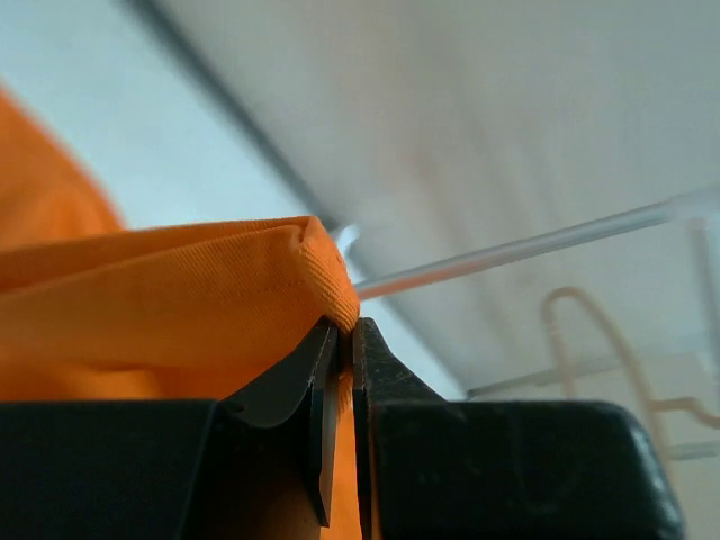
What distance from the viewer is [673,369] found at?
0.87 metres

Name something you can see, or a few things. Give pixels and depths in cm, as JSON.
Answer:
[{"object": "trousers", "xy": [180, 294], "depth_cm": 14.3}]

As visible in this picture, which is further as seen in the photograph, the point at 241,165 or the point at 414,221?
the point at 414,221

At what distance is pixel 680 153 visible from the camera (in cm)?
59.5

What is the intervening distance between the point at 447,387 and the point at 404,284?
546 mm

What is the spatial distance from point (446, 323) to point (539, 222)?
28.8cm

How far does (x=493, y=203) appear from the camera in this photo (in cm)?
67.8

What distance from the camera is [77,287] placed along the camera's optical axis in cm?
14.4

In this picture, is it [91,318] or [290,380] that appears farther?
[91,318]

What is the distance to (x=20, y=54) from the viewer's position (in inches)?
15.33

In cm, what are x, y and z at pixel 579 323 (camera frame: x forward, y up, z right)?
(86.1, -9.2, 42.6)

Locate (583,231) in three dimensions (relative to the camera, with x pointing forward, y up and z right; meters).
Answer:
(0.448, 0.046, 0.225)

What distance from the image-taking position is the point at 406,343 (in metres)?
0.89

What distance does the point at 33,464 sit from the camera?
0.104ft

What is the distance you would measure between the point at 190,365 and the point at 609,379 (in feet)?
3.21

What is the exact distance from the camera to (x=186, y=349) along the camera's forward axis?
0.16 metres

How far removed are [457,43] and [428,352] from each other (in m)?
0.62

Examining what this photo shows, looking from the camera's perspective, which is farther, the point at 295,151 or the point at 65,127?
the point at 295,151
